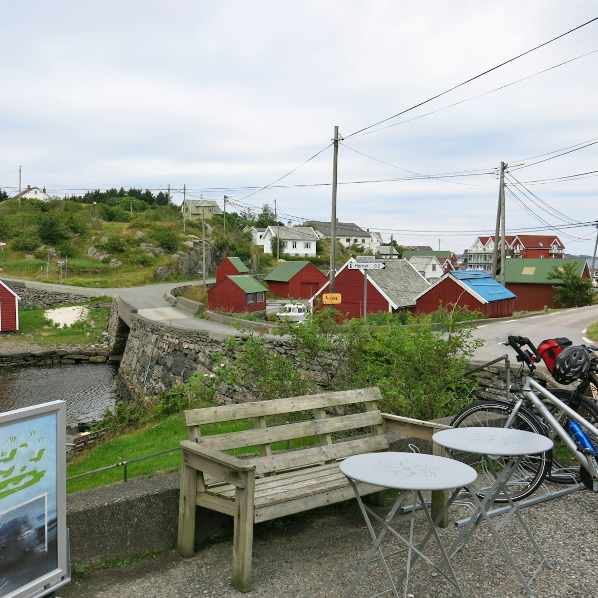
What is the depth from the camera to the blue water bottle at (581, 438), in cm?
473.4
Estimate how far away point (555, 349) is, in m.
5.062
